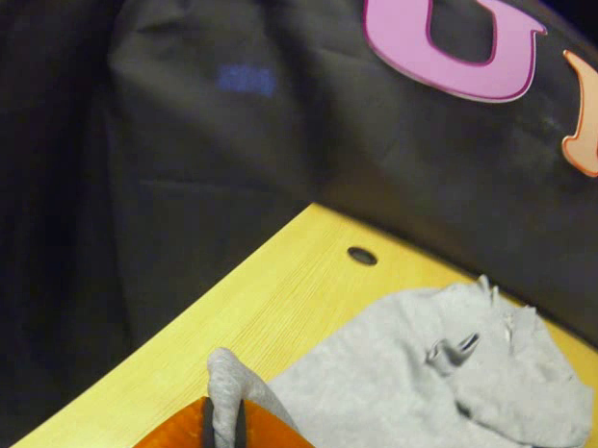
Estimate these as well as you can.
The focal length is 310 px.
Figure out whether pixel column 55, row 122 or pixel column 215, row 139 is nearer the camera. Pixel column 55, row 122, it seems.
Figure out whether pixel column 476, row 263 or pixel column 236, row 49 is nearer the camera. Pixel column 236, row 49, it seems.
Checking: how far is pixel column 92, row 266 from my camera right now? 21.4 inches.
